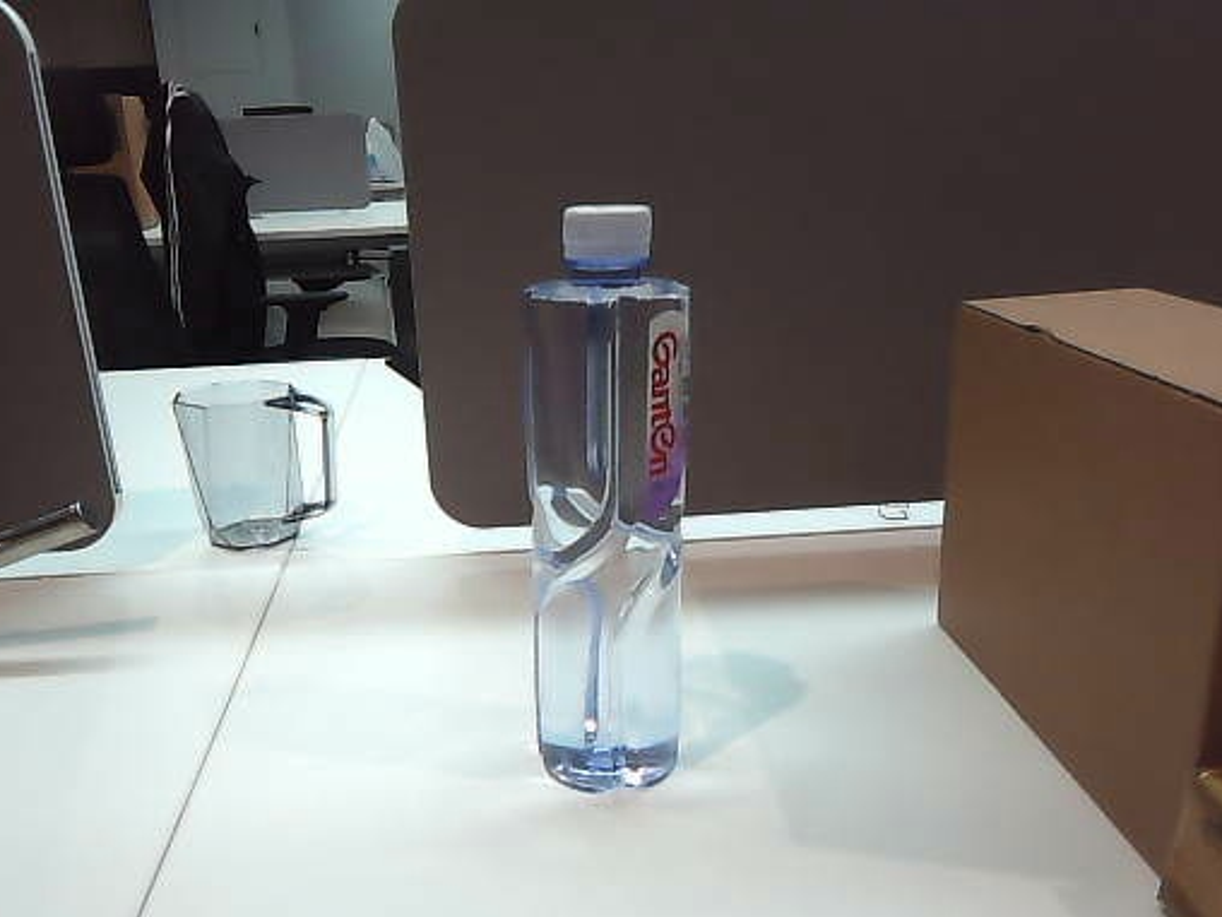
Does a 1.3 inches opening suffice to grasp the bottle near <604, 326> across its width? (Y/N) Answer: N.
